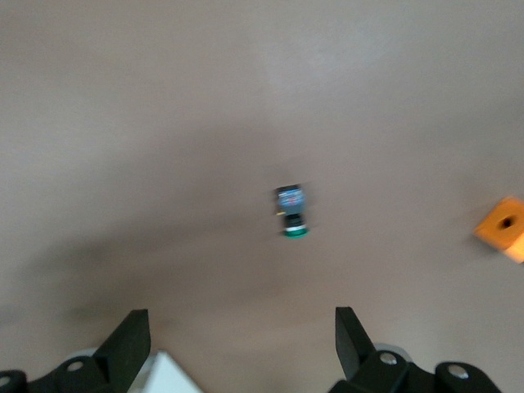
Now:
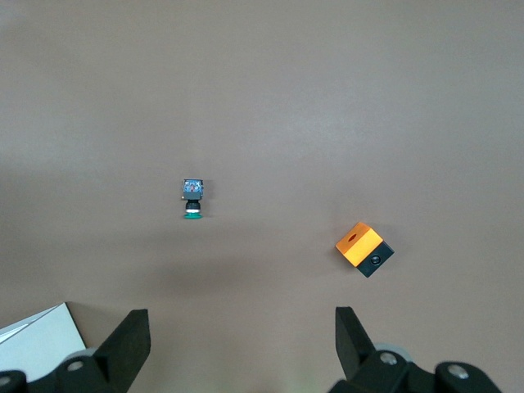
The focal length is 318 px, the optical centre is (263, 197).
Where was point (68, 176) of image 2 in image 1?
[128, 213]
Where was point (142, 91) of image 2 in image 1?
[196, 83]
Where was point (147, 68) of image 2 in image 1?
[197, 48]
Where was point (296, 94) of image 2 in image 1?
[412, 42]
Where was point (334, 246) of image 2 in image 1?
[473, 231]
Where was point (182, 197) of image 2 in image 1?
[276, 210]
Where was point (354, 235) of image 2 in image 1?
[510, 219]
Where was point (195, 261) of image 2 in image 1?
[305, 280]
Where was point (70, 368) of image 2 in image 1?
on the gripper
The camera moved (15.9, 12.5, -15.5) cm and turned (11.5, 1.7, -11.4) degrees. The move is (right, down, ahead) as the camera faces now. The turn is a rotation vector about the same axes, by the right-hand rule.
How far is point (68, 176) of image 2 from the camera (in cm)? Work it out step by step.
Same point in image 1: (128, 213)
Lens distortion: small
Corrected for the turn = (128, 213) rotated by (-11.5, -1.7, 11.4) degrees = (107, 249)
Shift in y = 249 - 176 = 73 px
Pixels from centre = 249 - 197 = 52 px
Depth = (focal length * move down - pixels from centre * move ahead) / shift = (318 * 12.5 - 52 * (-15.5)) / 73 = (3975 - (-806)) / 73 = 4781 / 73 = 65.5 cm
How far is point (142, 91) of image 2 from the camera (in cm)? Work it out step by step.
Same point in image 1: (196, 83)
Lens distortion: small
Corrected for the turn = (196, 83) rotated by (-11.5, -1.7, 11.4) degrees = (207, 139)
Shift in x = 207 - 142 = 65 px
Pixels from centre = 207 - 263 = -56 px
Depth = (focal length * move right - pixels from centre * move ahead) / shift = (318 * 15.9 - (-56) * (-15.5)) / 65 = (5056.2 - 868) / 65 = 4188.2 / 65 = 64.4 cm
